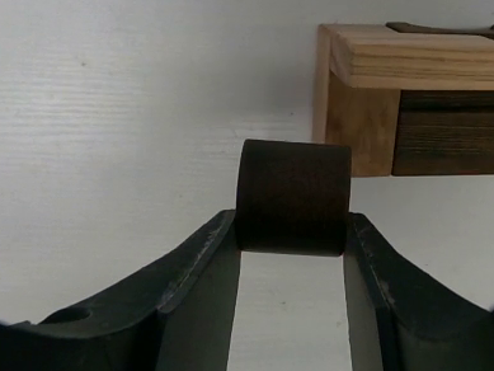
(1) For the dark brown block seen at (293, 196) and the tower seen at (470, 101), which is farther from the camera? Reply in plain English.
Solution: Ranking the dark brown block seen at (293, 196) and the tower seen at (470, 101) by depth, the farther comes out as the tower.
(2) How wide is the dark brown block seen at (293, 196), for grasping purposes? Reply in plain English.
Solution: The width across the dark brown block seen at (293, 196) works out to 3.1 centimeters.
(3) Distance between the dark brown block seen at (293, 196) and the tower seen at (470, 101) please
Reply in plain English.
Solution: The dark brown block seen at (293, 196) and the tower seen at (470, 101) sit about 10.2 centimeters from each other.
